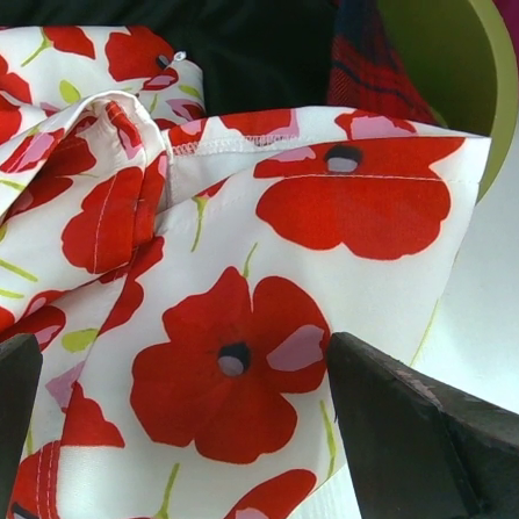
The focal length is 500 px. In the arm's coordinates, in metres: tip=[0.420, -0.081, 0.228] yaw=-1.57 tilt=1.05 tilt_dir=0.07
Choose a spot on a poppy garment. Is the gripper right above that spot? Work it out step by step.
Poppy garment: pixel (26, 196)
Where the gripper would land: (186, 343)
Error right in the image ≈ -0.072 m
Error up in the image ≈ 0.063 m
Image right, in the arm's axes = (cos(yaw), sin(yaw)) = (cos(-1.57), sin(-1.57)) = (0.001, -1.000)
Image up, in the arm's axes = (-sin(yaw), cos(yaw)) = (1.000, 0.001)
Move = error right * image right + error up * image up = -0.072 * (0.001, -1.000) + 0.063 * (1.000, 0.001) = (0.063, 0.072) m
New position = tip + move = (0.420, -0.081) + (0.063, 0.072) = (0.483, -0.009) m
Distance to move = sqrt(0.063^2 + 0.072^2) = 0.096 m
Lined up (within 0.02 m)? 0.096 >= 0.02, so no
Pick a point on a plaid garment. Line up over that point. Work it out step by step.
Plaid garment: pixel (370, 86)
Where the gripper would land: (186, 343)
Error right in the image ≈ 0.065 m
Error up in the image ≈ 0.090 m
Image right, in the arm's axes = (cos(yaw), sin(yaw)) = (cos(-1.57), sin(-1.57)) = (0.001, -1.000)
Image up, in the arm's axes = (-sin(yaw), cos(yaw)) = (1.000, 0.001)
Move = error right * image right + error up * image up = 0.065 * (0.001, -1.000) + 0.090 * (1.000, 0.001) = (0.090, -0.065) m
New position = tip + move = (0.420, -0.081) + (0.090, -0.065) = (0.510, -0.146) m
Distance to move = sqrt(0.090^2 + (-0.065)^2) = 0.111 m
Lined up already (within 0.02 m)? 0.111 >= 0.02, so no
